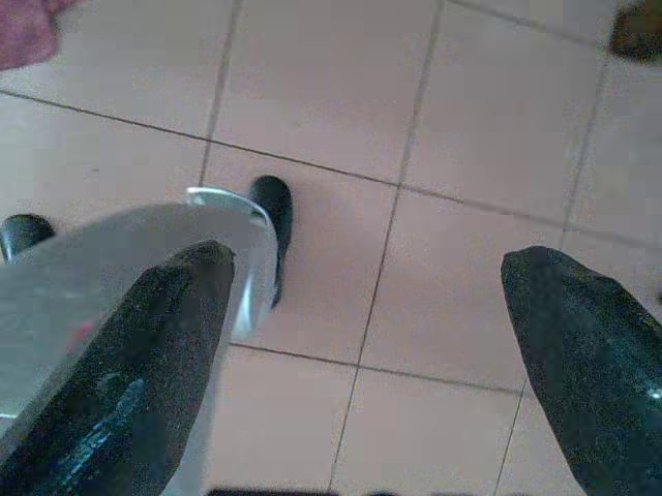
| real distance point (316, 270) to point (517, 308) | 21.8 in. |
| closer to camera (point (573, 359) vs point (172, 116)) | Point (573, 359). |
| depth of point (400, 343) | 26.4 in. |
| dist point (400, 343) to point (172, 116) | 19.2 in. |
| less depth (point (609, 93) vs point (517, 308)) | Point (517, 308). |
| straight-line distance point (21, 128) to point (573, 359) | 27.9 in. |
